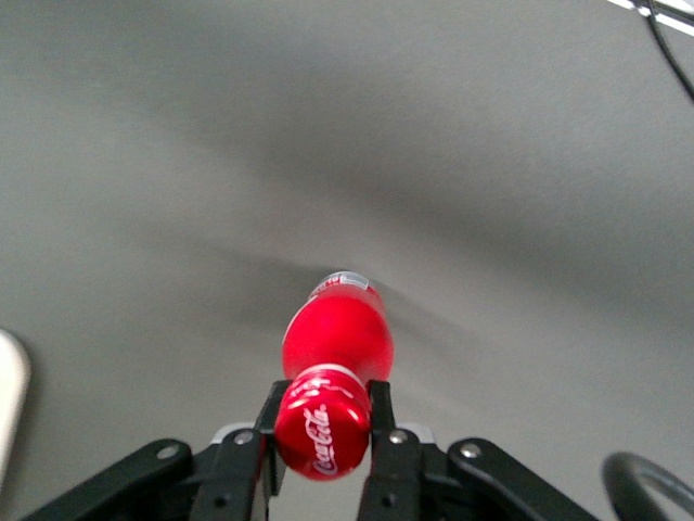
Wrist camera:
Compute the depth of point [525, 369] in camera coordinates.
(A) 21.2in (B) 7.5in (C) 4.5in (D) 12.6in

(D)

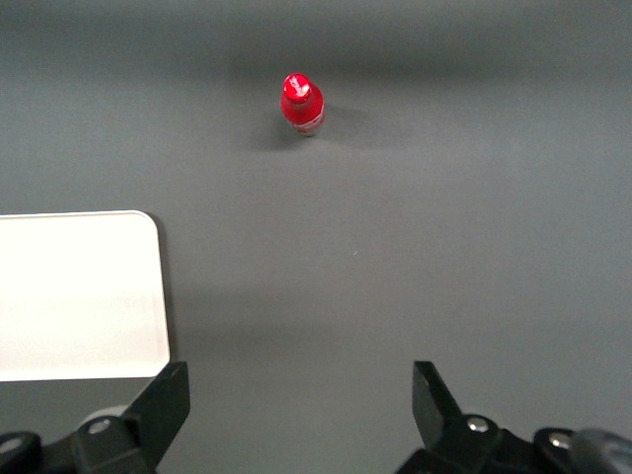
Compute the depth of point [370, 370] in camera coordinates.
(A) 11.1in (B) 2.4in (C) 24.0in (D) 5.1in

(C)

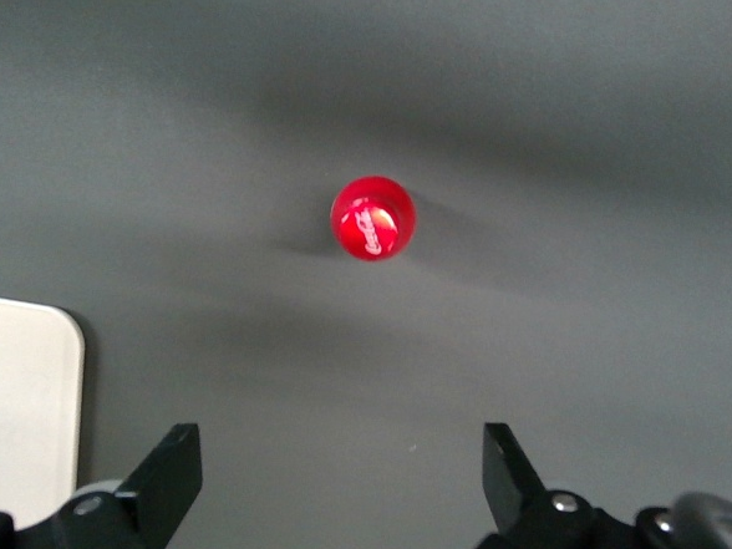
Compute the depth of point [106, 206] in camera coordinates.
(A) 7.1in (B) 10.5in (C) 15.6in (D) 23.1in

(C)

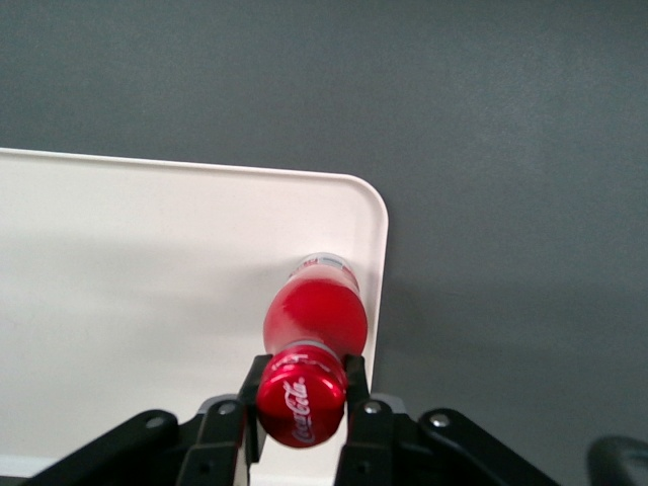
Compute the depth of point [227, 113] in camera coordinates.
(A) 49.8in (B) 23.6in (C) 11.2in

(C)

